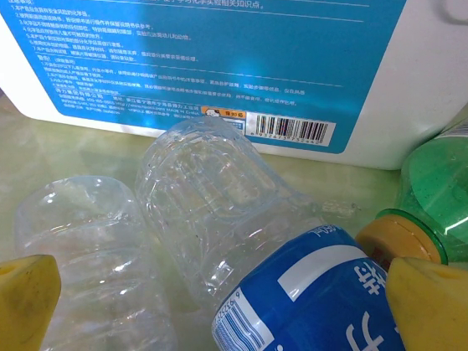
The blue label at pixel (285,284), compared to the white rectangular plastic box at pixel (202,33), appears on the right side in the image.
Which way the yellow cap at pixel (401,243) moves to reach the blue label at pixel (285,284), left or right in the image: left.
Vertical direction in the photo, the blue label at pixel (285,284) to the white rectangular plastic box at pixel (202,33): up.
